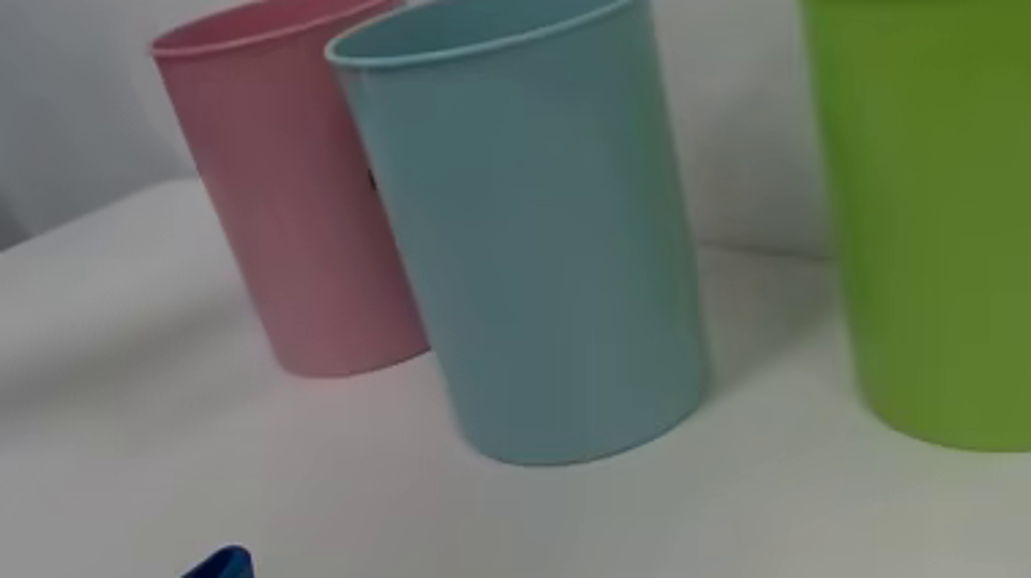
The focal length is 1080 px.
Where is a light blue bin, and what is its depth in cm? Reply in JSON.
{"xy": [533, 216], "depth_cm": 48.8}
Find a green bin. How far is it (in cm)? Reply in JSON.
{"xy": [996, 178], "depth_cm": 41.6}
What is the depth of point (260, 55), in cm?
58.9
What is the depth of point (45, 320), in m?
0.870
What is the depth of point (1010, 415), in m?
0.474
